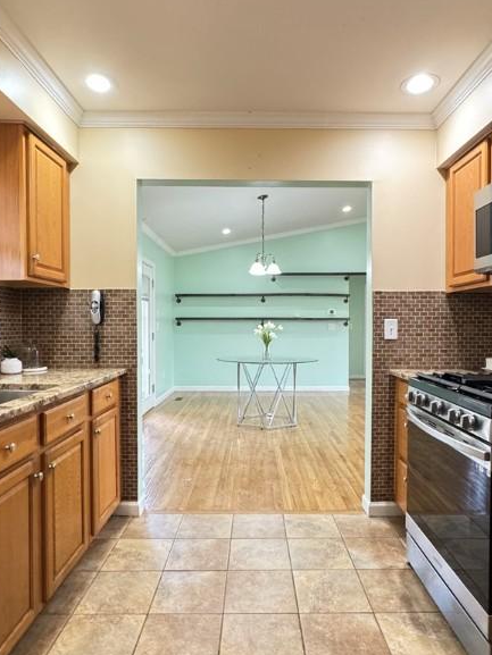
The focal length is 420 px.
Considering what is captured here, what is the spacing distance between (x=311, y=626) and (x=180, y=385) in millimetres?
6155

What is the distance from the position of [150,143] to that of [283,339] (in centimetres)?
533

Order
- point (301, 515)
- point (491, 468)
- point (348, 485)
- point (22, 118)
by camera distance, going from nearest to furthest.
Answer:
1. point (491, 468)
2. point (22, 118)
3. point (301, 515)
4. point (348, 485)

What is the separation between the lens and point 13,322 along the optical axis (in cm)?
254

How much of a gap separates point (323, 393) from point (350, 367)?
240 cm

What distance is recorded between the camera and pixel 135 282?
8.71ft

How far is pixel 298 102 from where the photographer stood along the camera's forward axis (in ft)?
7.90

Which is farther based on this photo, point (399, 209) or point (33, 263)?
point (399, 209)

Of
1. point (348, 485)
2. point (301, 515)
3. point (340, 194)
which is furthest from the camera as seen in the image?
point (340, 194)

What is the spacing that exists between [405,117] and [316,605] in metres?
2.66

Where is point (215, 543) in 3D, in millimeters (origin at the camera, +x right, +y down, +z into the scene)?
(-163, 1158, 2234)

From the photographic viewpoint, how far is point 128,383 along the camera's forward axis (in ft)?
8.60

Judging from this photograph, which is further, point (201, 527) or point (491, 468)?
point (201, 527)

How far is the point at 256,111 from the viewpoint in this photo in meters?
2.52

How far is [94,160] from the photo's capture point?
2.62m

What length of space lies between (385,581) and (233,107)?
2620 millimetres

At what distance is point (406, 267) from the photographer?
260 centimetres

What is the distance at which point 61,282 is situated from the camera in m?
2.52

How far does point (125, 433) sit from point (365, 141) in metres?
2.35

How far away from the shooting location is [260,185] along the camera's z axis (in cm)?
268

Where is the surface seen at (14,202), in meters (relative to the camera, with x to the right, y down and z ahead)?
(-1.16, -0.62, 2.13)

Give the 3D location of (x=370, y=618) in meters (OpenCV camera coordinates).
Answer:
(0.50, 1.16, 1.64)
